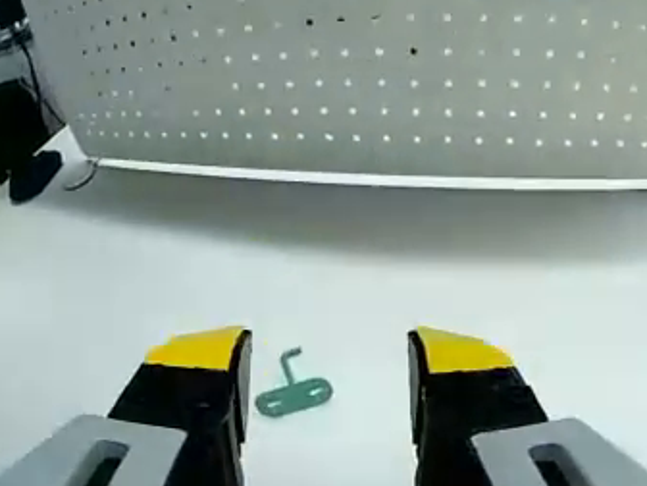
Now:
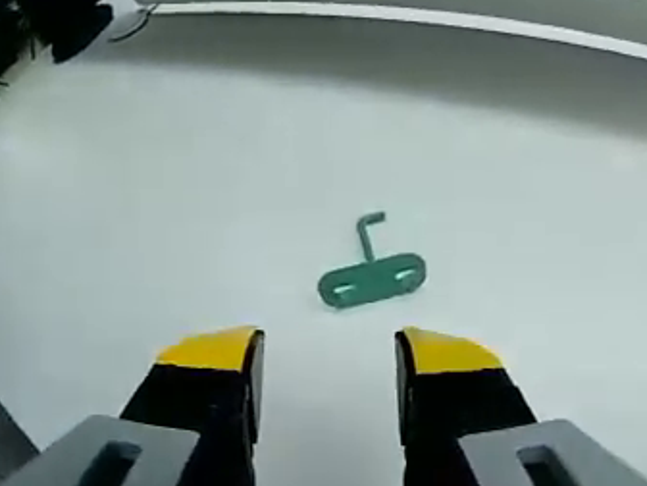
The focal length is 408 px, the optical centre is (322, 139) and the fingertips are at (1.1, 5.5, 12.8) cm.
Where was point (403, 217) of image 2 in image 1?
[313, 349]
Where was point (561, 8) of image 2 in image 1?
[468, 162]
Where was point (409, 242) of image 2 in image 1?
[319, 369]
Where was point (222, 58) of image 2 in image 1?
[163, 218]
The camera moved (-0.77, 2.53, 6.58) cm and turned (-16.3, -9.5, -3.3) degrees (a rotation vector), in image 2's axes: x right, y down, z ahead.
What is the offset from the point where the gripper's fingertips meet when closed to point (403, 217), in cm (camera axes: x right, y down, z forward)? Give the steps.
Same point in image 1: (313, 349)
Lens distortion: too large to triangulate
Estimated depth ≈ 19.2 cm
Right of the camera ≈ 3.9 cm
Down from the camera ≈ 3.8 cm
Offset = (right, down, depth) - fingertips = (3.9, 3.8, 19.2) - (1.1, 5.5, 12.8) = (2.8, -1.7, 6.4) cm
Is that point where the fingertips would close? no
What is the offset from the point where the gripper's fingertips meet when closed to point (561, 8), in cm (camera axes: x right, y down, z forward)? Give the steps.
Same point in image 1: (468, 162)
Lens distortion: too large to triangulate
Estimated depth ≈ 23.9 cm
Right of the camera ≈ 16.7 cm
Down from the camera ≈ -9.2 cm
Offset = (right, down, depth) - fingertips = (16.7, -9.2, 23.9) - (1.1, 5.5, 12.8) = (15.6, -14.7, 11.1) cm
Is that point where the fingertips would close? no
